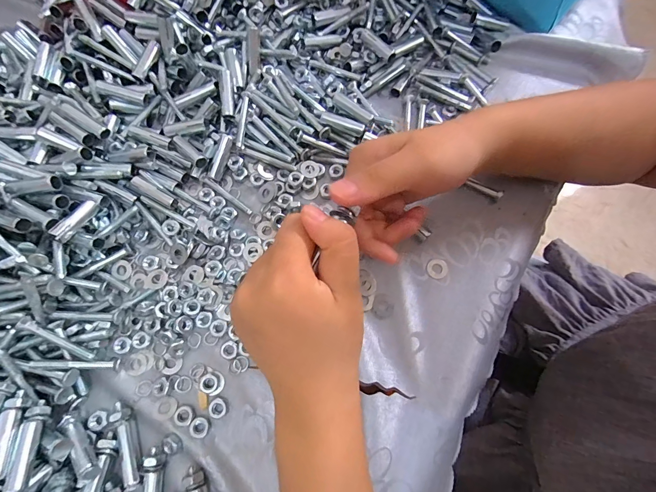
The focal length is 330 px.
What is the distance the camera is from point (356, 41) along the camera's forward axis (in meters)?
0.325

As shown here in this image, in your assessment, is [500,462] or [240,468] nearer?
[240,468]

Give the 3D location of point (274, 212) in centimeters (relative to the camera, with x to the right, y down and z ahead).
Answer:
(-4.6, -2.9, 28.3)

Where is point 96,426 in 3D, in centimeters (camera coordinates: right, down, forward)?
(-16.5, 12.9, 23.4)

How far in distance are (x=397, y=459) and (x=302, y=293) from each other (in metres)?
0.155

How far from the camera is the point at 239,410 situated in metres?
0.239

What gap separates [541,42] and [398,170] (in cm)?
27.5

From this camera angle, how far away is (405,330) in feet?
0.830

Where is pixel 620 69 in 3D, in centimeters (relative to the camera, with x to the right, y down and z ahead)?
(27.9, -16.9, 31.3)

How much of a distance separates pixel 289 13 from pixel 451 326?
0.331 meters

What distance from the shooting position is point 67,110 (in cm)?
26.9

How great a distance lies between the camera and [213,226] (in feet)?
0.908

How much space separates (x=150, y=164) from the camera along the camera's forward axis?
0.924ft

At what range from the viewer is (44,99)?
11.36 inches

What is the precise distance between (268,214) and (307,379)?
14.9 cm

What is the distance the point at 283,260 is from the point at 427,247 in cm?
15.4

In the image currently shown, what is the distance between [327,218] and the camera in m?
0.169

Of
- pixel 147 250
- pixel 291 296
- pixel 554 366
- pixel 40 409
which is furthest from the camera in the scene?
pixel 554 366

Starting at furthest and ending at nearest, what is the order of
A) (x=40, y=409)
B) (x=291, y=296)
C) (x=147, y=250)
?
(x=147, y=250)
(x=40, y=409)
(x=291, y=296)

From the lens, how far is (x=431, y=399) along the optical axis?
239 mm

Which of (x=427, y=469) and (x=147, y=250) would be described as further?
(x=147, y=250)

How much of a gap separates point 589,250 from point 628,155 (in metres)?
1.021

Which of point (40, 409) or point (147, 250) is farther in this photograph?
point (147, 250)
